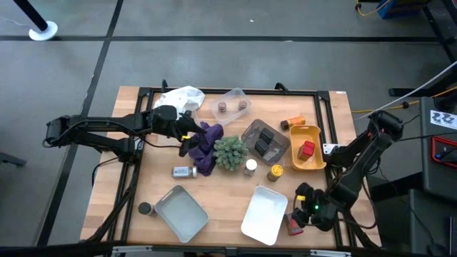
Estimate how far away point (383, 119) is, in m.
0.691
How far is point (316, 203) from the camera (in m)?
0.758
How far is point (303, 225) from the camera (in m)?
0.748
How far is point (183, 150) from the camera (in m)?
0.789
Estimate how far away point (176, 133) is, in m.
0.817
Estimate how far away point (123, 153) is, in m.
0.902
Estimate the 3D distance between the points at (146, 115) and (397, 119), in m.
0.807
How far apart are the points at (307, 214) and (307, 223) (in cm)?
4.0
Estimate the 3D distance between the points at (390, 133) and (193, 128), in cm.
66.0
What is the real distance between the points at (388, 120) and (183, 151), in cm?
65.5
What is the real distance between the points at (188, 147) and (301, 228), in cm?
46.6
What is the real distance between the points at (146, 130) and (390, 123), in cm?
76.8
